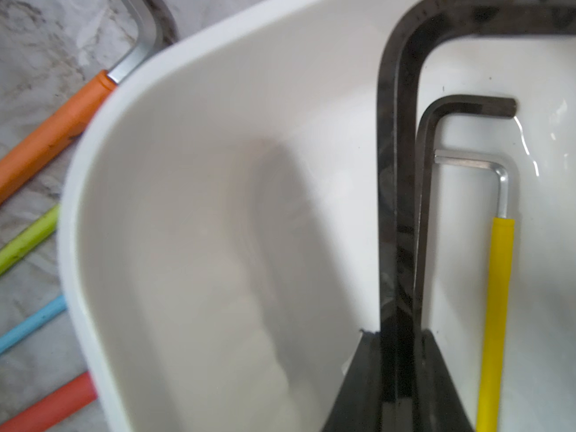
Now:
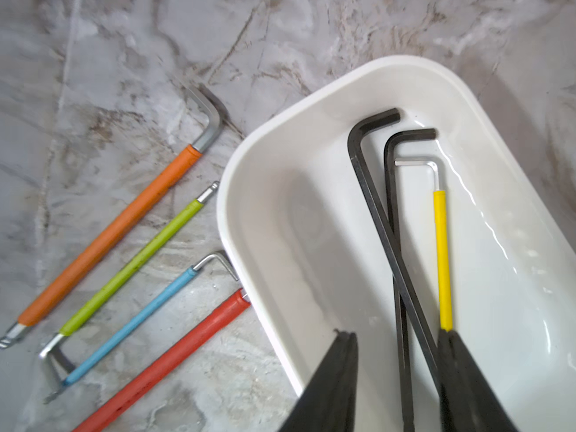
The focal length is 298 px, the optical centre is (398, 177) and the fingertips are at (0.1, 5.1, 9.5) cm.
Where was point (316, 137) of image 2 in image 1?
[317, 86]
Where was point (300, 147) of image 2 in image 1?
[281, 100]
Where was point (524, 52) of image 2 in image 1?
out of view
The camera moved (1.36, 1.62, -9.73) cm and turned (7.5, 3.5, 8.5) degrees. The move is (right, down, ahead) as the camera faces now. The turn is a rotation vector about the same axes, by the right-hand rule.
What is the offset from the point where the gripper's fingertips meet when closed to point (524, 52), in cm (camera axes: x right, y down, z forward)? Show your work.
In image 1: out of view, so can't triangulate
Estimated depth ~ 25.4 cm
Right of the camera ~ 10.7 cm
Down from the camera ~ -9.9 cm
Offset = (right, down, depth) - fingertips = (10.7, -9.9, 25.4) - (0.1, 5.1, 9.5) = (10.6, -15.0, 15.9) cm
Would closing now pinch that exact spot? no
